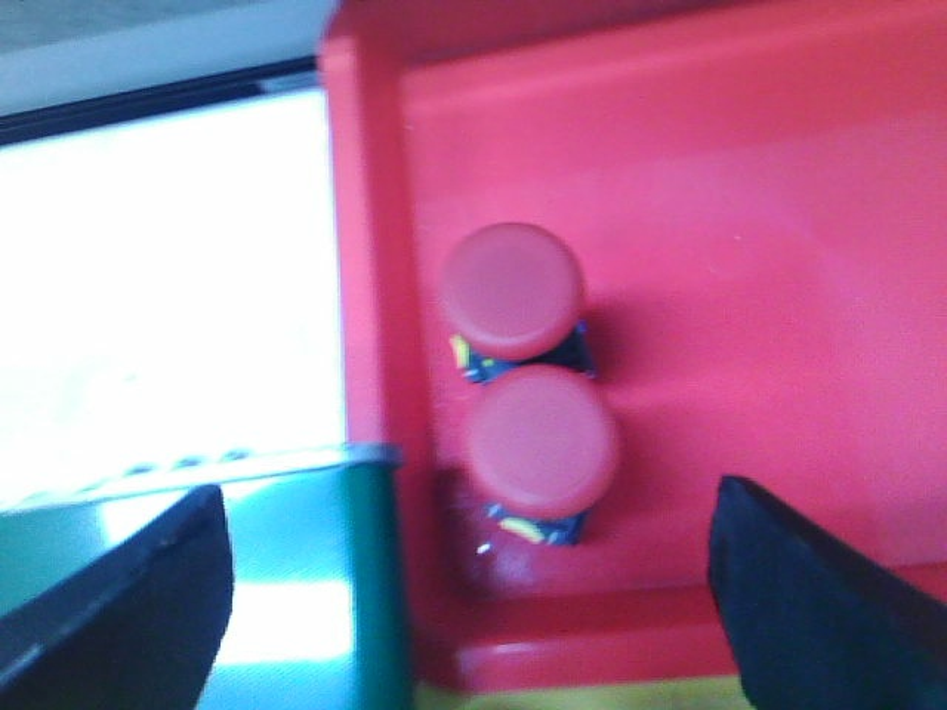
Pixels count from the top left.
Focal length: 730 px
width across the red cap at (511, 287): 3.6 cm
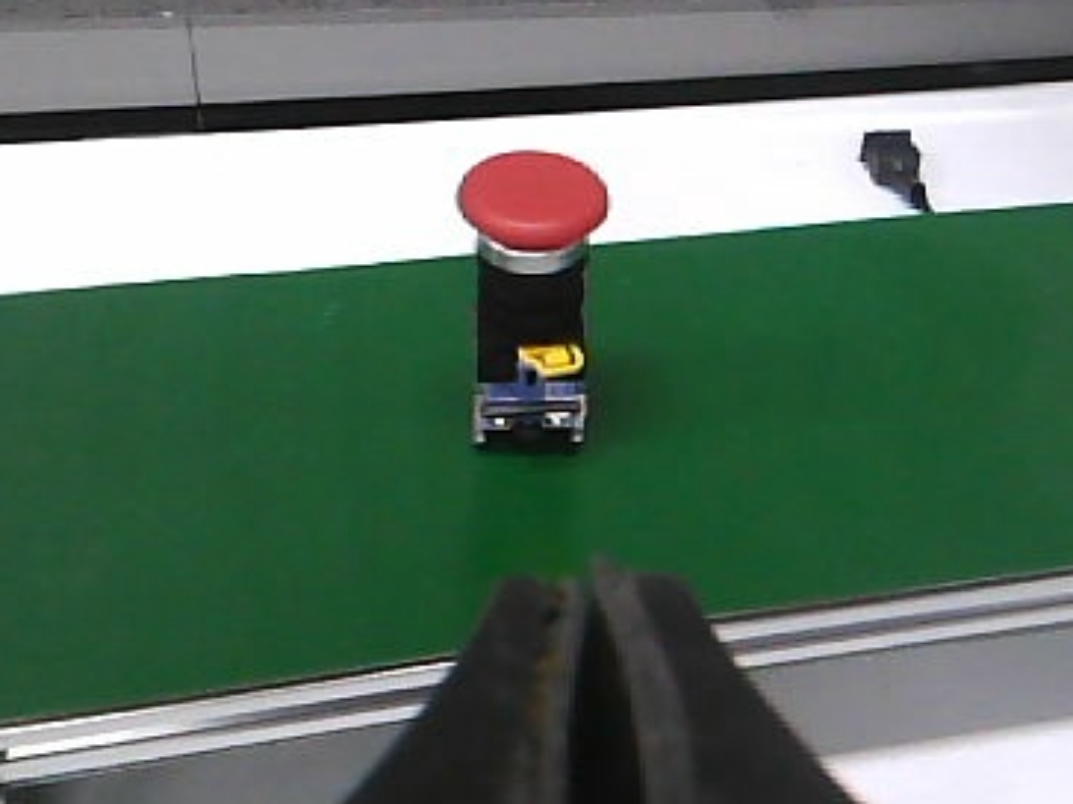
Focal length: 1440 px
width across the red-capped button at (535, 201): 3.5 cm
